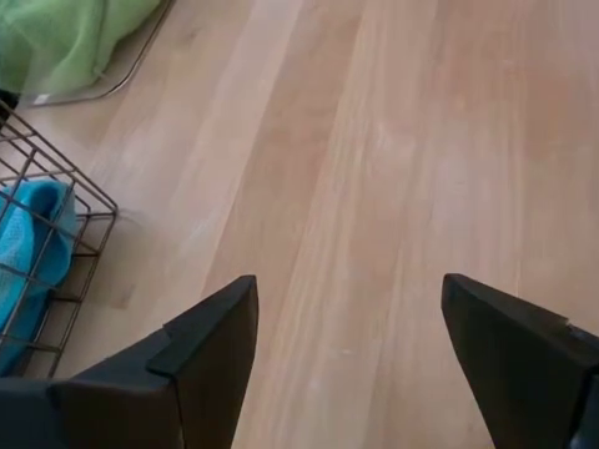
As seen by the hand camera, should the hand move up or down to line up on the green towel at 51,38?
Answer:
up
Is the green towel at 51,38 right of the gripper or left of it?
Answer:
left
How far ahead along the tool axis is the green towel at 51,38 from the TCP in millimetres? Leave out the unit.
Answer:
252
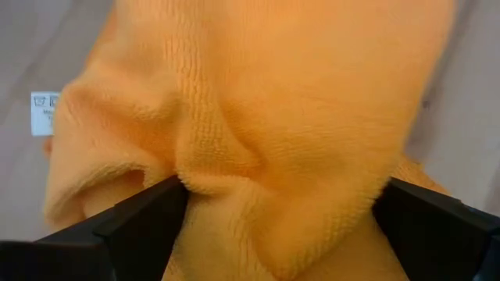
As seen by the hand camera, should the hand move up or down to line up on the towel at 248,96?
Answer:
up
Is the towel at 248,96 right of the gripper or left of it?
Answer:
left
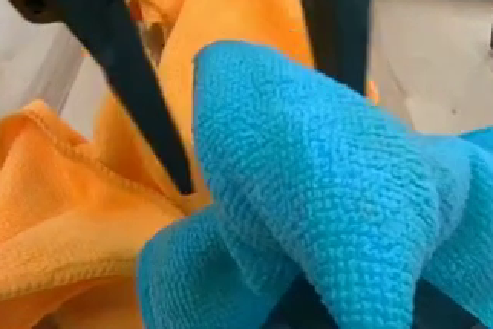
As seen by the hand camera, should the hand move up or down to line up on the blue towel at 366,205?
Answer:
up
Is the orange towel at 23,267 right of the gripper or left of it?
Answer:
left
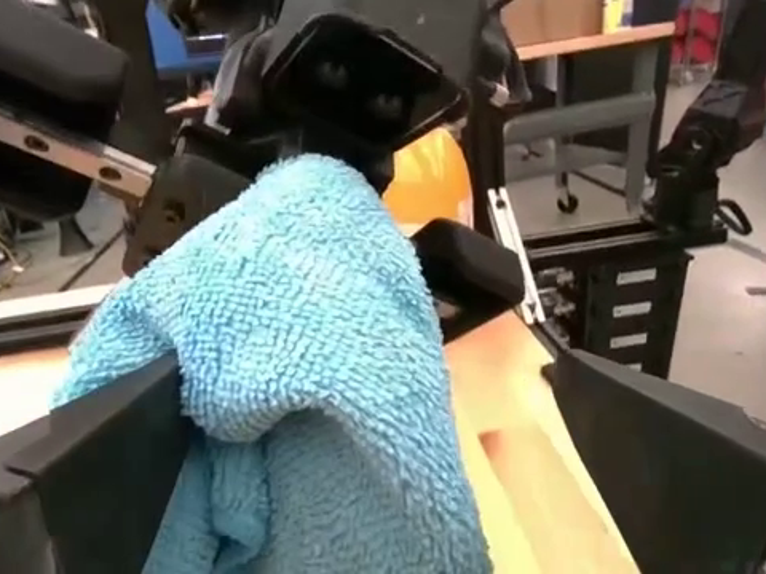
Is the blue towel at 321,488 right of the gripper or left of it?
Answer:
left
